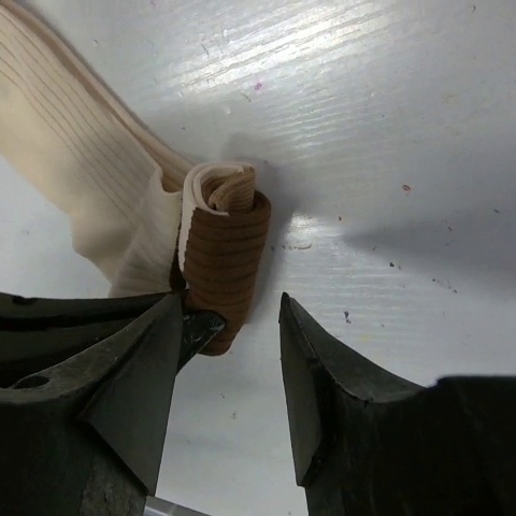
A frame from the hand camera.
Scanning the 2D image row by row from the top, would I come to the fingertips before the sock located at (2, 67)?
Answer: no
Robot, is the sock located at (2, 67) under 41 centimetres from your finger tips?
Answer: yes
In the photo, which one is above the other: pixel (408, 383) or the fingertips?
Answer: the fingertips
